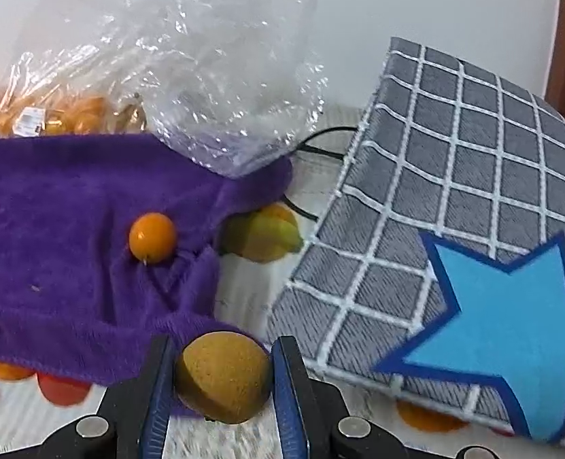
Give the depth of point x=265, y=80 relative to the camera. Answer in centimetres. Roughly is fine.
32
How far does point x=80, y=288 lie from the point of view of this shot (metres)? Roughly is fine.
0.25
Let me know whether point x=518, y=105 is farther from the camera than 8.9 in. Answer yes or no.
yes
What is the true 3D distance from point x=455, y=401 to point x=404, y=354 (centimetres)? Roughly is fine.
4
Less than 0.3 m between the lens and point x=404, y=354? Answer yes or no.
yes
